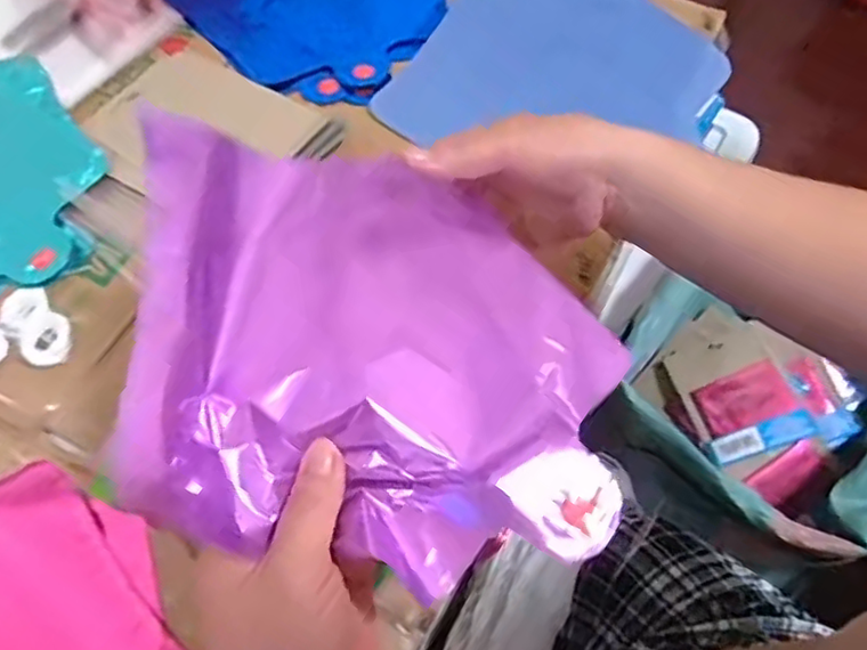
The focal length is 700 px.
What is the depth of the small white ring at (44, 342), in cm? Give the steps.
Edge pixels: (46, 311), (46, 367)
Physical size: about 3.3 cm
Apparent size = 367 - 311 = 56 px
Depth = focal length * physical size / apparent size = 700 * 3.3 / 56 = 41.2 cm
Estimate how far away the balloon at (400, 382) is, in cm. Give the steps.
Edge pixels: (130, 356), (628, 356)
Physical size: about 20.8 cm
Apparent size = 628 - 130 = 498 px
Depth = focal length * physical size / apparent size = 700 * 20.8 / 498 = 29.2 cm
